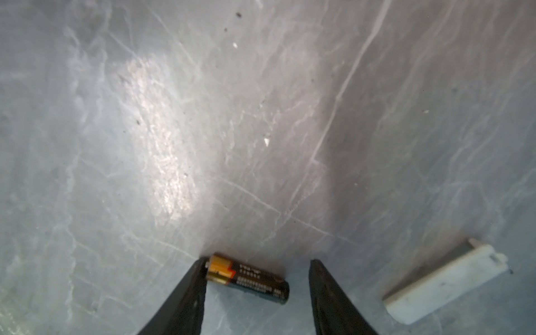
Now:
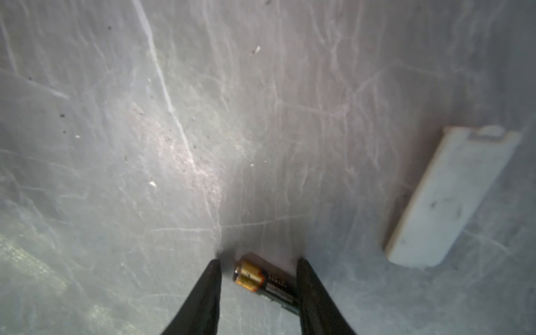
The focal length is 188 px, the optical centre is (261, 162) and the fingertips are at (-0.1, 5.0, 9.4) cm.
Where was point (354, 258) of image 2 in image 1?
[361, 295]
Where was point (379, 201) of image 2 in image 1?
[406, 263]
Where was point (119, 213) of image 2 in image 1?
[206, 144]
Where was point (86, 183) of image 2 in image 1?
[198, 90]
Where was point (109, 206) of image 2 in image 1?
[201, 130]
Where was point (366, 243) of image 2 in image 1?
[377, 287]
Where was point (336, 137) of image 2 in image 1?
[418, 204]
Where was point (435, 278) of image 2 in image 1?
[394, 332]
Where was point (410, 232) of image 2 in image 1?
[416, 295]
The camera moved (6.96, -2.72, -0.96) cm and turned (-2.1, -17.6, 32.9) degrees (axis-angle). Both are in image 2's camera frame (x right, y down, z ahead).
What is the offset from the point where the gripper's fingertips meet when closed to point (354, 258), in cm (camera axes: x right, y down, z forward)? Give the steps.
In image 1: (361, 295)
Lens distortion: small
Without the rotation = (361, 295) rotated by (2.1, 17.6, -32.9) degrees = (528, 210)
Parallax in x = 528 - 354 = 174 px
Pixels from centre = 528 - 261 = 267 px
Depth = (focal length * move right - pixels from centre * move ahead) / parallax = (188 * 6.96 - 267 * (-0.96)) / 174 = (1308.48 - (-256.32)) / 174 = 1564.8 / 174 = 9.0 cm
Right of the camera ~ 4.5 cm
Down from the camera ~ 4.3 cm
Offset = (right, down, depth) - fingertips = (4.5, 4.3, 9.0) - (-0.1, 5.0, 9.4) = (4.6, -0.7, -0.4) cm
Between the fingers? maybe
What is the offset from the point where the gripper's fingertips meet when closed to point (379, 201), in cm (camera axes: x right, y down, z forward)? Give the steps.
In image 1: (406, 263)
Lens distortion: small
Without the rotation = (406, 263) rotated by (2.1, 17.6, -32.9) degrees = (579, 142)
Parallax in x = 579 - 379 = 200 px
Pixels from centre = 579 - 261 = 318 px
Depth = (focal length * move right - pixels from centre * move ahead) / parallax = (188 * 6.96 - 318 * (-0.96)) / 200 = (1308.48 - (-305.28)) / 200 = 1613.76 / 200 = 8.1 cm
Right of the camera = (x - centre x) * depth / focal length = (379 - 261) * 8.1 / 188 = 5.1 cm
Down from the camera = (y - centre y) * depth / focal length = (201 - 162) * 8.1 / 188 = 1.7 cm
Offset = (right, down, depth) - fingertips = (5.1, 1.7, 8.1) - (-0.1, 5.0, 9.4) = (5.2, -3.3, -1.3) cm
Between the fingers? no
